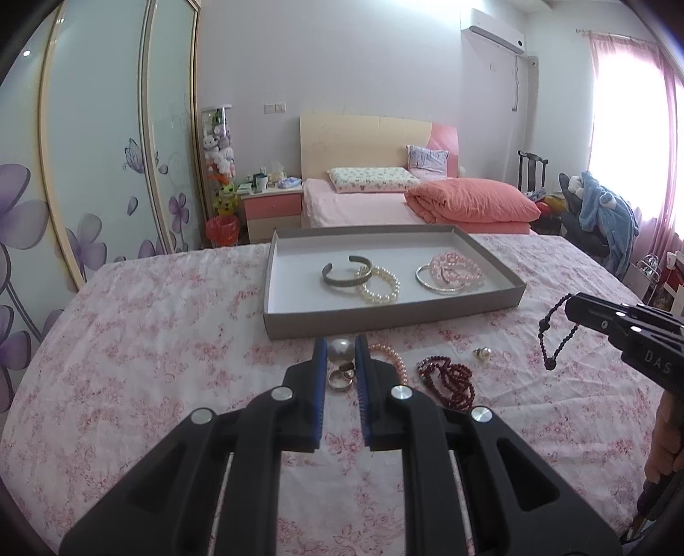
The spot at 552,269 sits 39.5cm from the camera.
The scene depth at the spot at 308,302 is 31.0cm.
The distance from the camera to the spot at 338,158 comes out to 204.2cm.
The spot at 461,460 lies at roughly 5.5cm from the camera.
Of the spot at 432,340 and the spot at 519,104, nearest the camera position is the spot at 432,340.
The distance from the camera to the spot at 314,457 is 15.8cm.
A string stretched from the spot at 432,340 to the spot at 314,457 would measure 16.7cm.
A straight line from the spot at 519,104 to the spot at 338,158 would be 234.2cm long.
